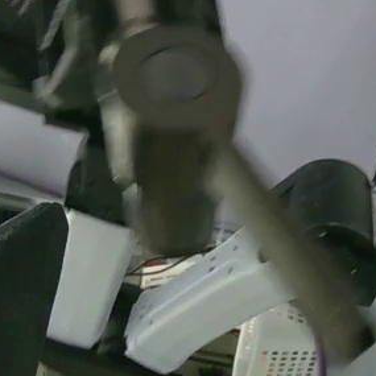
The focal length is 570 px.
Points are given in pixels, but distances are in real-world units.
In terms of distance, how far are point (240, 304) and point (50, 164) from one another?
1.453ft

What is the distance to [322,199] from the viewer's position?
1.264ft

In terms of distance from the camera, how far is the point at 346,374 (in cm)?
69.5

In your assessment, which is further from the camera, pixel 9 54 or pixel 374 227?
pixel 374 227

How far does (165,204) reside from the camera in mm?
149

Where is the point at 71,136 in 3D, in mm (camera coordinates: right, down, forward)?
(-154, -70, 776)

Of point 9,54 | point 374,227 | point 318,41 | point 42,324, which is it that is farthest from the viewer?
point 318,41

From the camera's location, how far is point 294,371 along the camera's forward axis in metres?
0.778

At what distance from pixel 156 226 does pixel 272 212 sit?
33 millimetres

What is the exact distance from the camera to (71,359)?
0.507 meters

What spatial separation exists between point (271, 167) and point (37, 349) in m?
0.650

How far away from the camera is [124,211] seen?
0.381 metres

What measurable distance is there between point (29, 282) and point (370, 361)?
56.0 cm

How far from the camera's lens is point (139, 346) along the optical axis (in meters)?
0.507

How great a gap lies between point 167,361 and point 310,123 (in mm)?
357

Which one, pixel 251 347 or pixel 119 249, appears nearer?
pixel 119 249

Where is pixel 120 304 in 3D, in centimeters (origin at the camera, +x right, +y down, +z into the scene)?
(-5.9, 10.3, 52.7)

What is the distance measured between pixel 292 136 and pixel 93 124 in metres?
0.441

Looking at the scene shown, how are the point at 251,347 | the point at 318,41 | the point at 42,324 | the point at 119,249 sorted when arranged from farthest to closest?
the point at 251,347 > the point at 318,41 > the point at 119,249 > the point at 42,324

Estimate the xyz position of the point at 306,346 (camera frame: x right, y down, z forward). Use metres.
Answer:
(0.157, 0.206, 0.751)

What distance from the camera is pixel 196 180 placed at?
14.4 cm

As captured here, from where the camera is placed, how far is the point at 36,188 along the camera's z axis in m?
0.824

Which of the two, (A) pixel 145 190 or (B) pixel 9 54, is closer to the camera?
(A) pixel 145 190
